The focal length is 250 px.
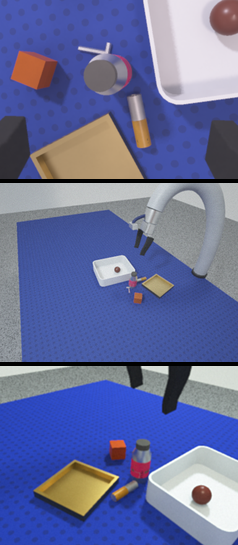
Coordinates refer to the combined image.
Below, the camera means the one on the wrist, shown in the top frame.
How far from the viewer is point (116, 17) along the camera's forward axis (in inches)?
12.34

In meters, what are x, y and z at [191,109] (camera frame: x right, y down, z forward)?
(0.090, 0.024, 0.311)

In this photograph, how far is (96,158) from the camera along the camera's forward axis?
0.334m

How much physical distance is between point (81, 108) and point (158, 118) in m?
0.102

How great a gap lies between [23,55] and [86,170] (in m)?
0.173

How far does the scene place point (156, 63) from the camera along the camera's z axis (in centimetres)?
25.8

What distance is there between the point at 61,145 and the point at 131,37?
0.569 ft

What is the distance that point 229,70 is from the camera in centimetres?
29.7

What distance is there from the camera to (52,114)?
13.42 inches

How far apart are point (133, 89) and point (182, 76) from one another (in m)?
0.063

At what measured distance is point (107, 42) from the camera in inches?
12.54

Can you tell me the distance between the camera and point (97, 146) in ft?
1.090

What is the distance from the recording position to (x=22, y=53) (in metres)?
0.299

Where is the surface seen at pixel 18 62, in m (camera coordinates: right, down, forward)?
(-0.125, -0.033, 0.301)
